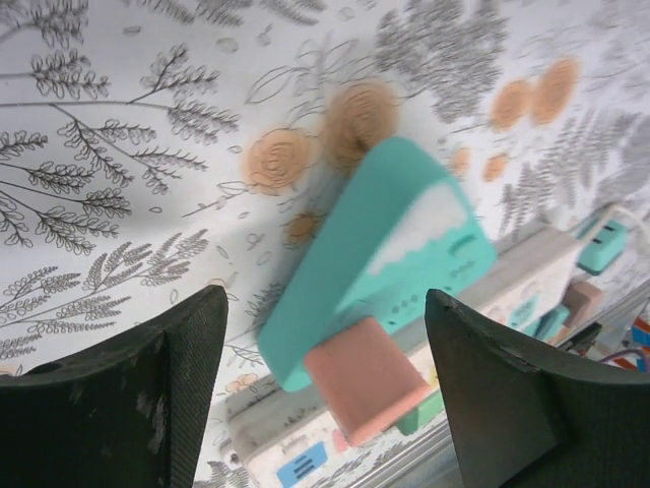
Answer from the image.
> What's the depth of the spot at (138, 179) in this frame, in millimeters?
141 mm
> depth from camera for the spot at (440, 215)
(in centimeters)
16.5 cm
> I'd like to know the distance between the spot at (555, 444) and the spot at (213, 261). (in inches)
5.7 in
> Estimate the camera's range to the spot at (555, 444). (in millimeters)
64 mm
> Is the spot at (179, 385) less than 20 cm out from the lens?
Yes
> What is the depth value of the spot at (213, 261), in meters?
0.177 m
